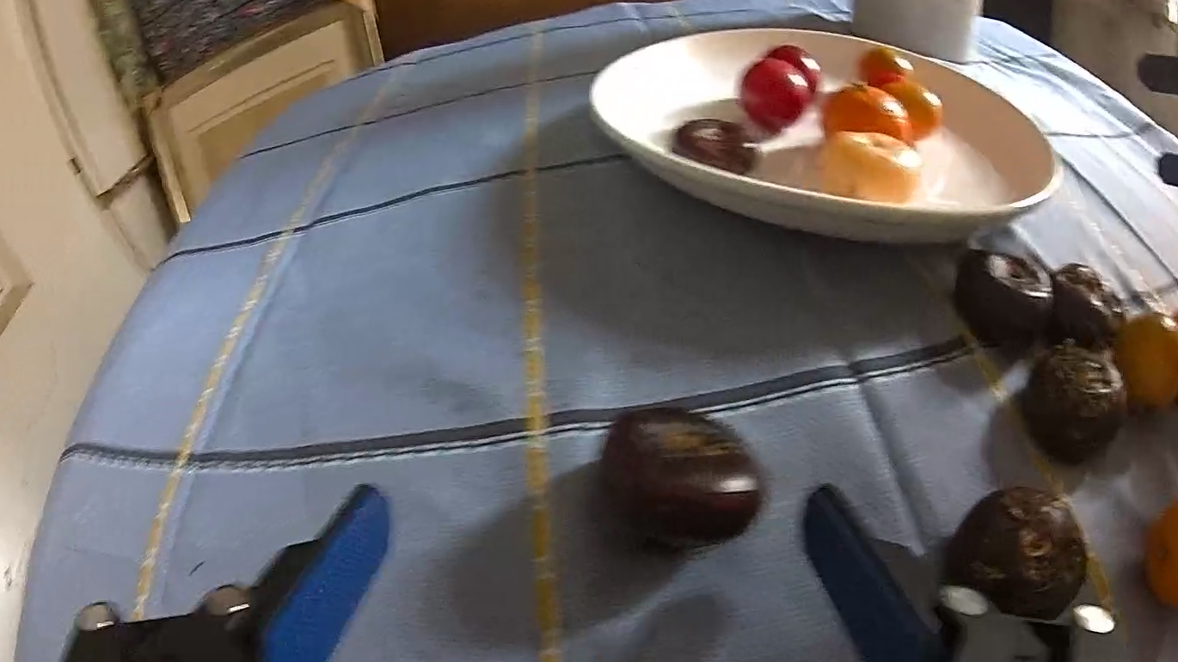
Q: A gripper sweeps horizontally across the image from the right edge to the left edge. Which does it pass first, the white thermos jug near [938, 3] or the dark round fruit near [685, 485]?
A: the white thermos jug
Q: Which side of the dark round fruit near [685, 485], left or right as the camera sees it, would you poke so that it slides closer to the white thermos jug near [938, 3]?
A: left
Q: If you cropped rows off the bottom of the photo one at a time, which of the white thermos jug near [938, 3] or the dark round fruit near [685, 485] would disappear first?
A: the dark round fruit
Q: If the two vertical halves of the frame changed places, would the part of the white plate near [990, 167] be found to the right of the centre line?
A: no
